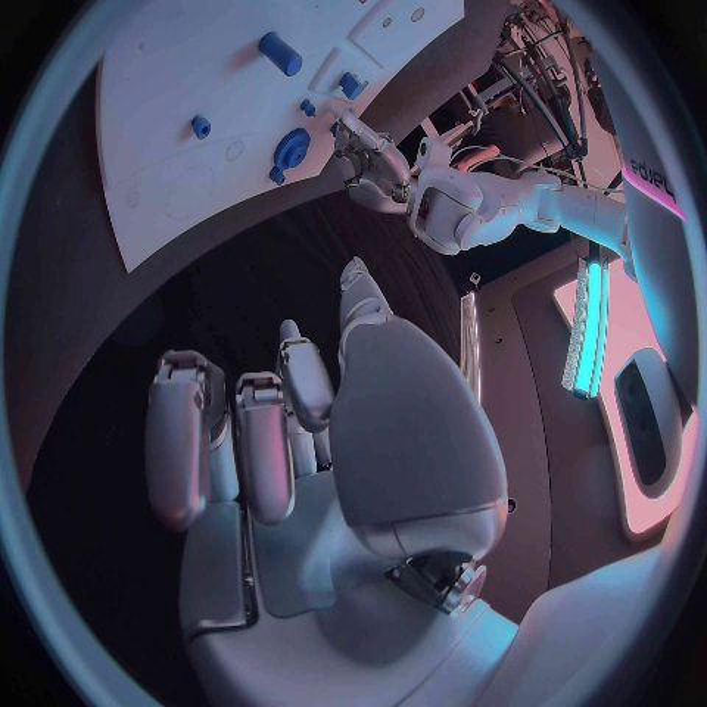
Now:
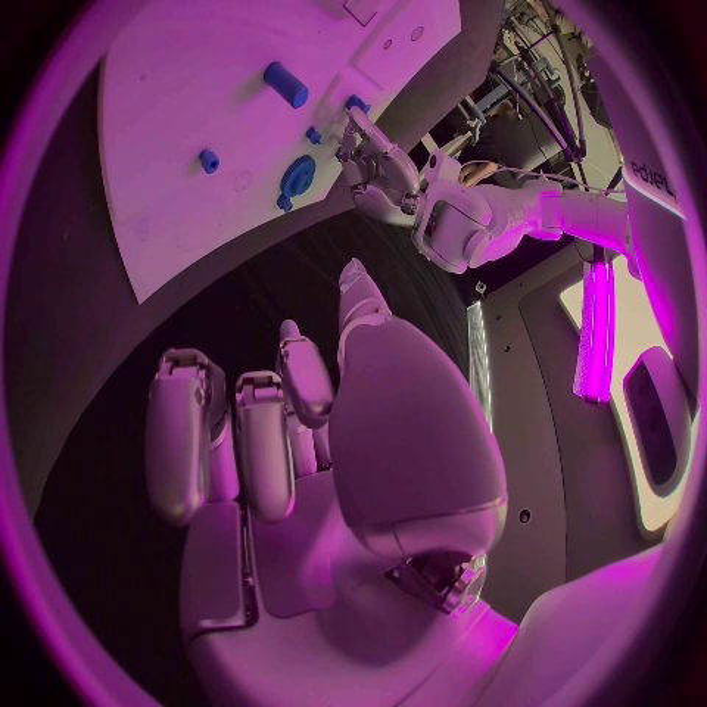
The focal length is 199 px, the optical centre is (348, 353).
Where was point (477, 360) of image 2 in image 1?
[469, 348]
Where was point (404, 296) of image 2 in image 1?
[397, 281]
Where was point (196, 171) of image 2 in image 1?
[188, 136]
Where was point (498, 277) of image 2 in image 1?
[493, 271]
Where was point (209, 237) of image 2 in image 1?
[200, 207]
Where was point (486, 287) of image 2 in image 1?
[481, 279]
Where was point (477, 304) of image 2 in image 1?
[471, 294]
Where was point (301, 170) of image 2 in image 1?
[294, 142]
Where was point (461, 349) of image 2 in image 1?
[453, 336]
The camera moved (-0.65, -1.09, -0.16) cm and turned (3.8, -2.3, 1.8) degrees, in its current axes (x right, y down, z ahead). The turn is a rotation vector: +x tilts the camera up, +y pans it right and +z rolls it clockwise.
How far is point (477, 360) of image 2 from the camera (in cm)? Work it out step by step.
In image 1: (469, 348)
Lens distortion: too large to triangulate
Depth ~ 178.9 cm
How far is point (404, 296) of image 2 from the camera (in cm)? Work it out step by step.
In image 1: (397, 281)
Lens distortion: too large to triangulate
Depth ~ 146.3 cm
